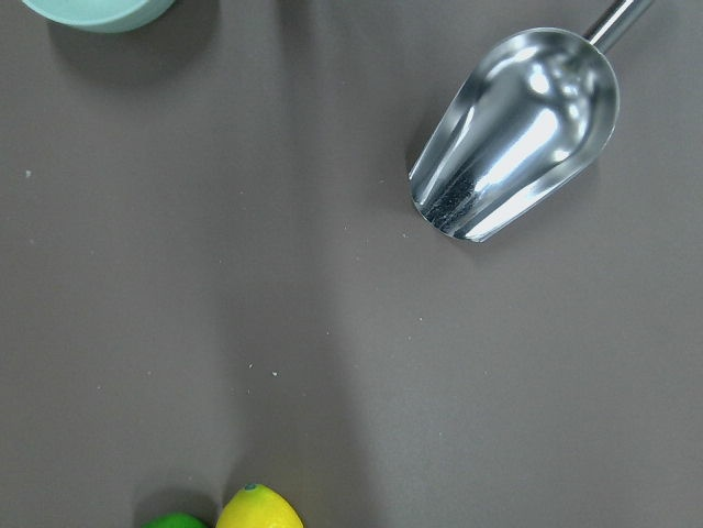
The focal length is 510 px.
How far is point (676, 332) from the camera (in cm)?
36.5
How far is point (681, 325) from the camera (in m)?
0.36
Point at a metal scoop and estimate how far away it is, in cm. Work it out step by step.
Location: (531, 118)
Edge pixels: (476, 67), (598, 152)
Size in the image = √((598 - 476)² + (152 - 67)²) = 149 px
Actual size ≈ 9.9 cm
Distance = focal length × actual size / size in the image = 510 × 9.9 / 149 = 33.9 cm
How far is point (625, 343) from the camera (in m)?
0.37
